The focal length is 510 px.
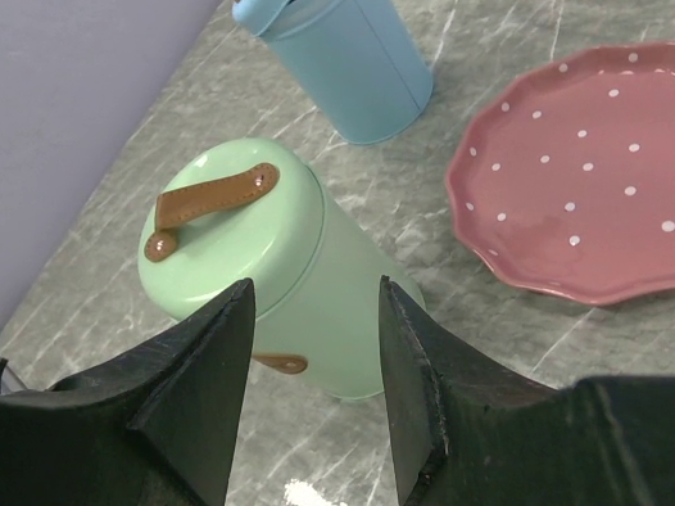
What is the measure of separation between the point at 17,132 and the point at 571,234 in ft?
2.266

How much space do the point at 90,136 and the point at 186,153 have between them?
0.205 metres

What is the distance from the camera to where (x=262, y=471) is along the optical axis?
368 millimetres

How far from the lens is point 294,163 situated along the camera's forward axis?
0.829 ft

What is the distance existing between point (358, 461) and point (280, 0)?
1.023 feet

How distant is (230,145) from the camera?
0.276 m

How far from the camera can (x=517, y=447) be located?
46mm

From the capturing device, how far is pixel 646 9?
0.378m

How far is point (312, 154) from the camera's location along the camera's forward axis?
1.654 feet

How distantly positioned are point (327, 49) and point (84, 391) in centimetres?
35.2

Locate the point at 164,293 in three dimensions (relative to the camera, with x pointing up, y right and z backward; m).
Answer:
(-0.020, -0.085, -0.249)

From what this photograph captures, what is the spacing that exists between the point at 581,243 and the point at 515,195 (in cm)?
5.9

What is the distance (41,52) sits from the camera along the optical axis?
66.3 centimetres

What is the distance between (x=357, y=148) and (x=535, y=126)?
0.542ft

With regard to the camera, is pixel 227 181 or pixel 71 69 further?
pixel 71 69

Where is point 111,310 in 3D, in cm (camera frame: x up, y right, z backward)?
(-6.4, -25.2, -56.0)

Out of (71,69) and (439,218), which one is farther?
(71,69)

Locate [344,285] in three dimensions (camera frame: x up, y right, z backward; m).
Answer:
(-0.017, 0.004, -0.269)

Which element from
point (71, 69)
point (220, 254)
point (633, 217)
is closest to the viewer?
point (220, 254)

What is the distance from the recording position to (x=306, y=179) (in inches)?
9.84

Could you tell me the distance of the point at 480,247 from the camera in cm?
33.7

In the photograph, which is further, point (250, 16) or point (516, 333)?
point (250, 16)

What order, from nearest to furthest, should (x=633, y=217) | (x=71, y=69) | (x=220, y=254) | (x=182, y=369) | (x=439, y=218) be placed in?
(x=182, y=369) → (x=220, y=254) → (x=633, y=217) → (x=439, y=218) → (x=71, y=69)
